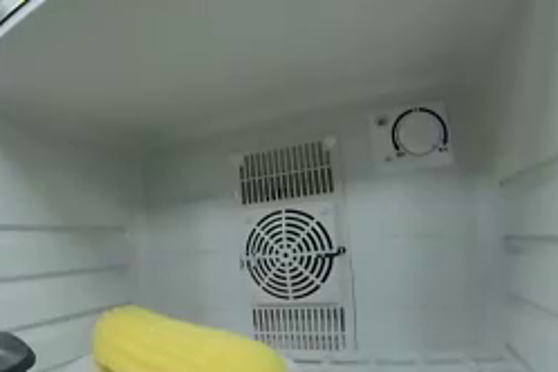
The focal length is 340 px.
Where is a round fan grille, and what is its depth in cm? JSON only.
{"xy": [290, 252], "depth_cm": 30.3}
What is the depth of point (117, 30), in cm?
17.7
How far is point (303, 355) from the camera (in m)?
0.294
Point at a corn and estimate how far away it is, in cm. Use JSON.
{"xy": [171, 359], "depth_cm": 17.9}
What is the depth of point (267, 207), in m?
0.315
